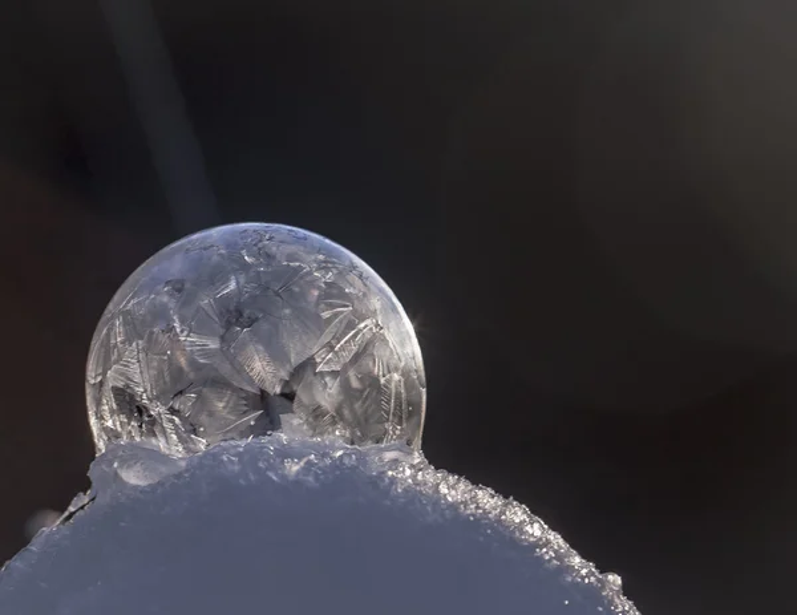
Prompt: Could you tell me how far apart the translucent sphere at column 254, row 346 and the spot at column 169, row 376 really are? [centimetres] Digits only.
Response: 1.1

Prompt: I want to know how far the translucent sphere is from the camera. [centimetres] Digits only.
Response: 13.0

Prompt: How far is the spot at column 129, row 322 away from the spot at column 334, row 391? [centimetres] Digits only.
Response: 2.7

